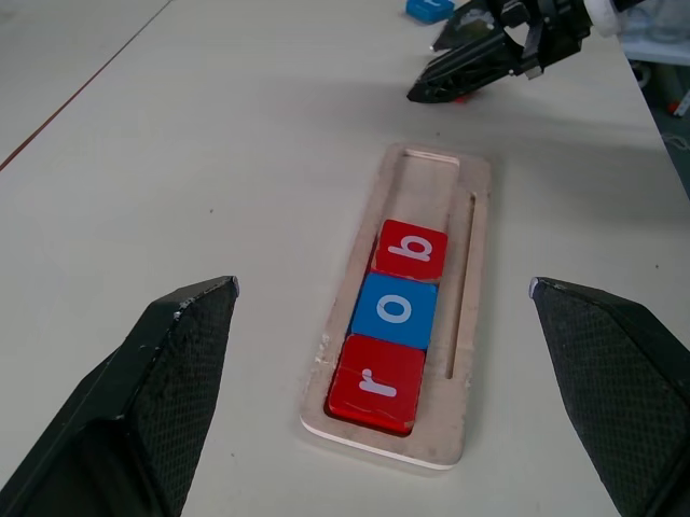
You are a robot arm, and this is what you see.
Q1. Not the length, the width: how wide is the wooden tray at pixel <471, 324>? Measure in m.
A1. around 0.059 metres

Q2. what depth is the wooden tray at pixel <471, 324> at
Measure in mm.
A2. around 177 millimetres

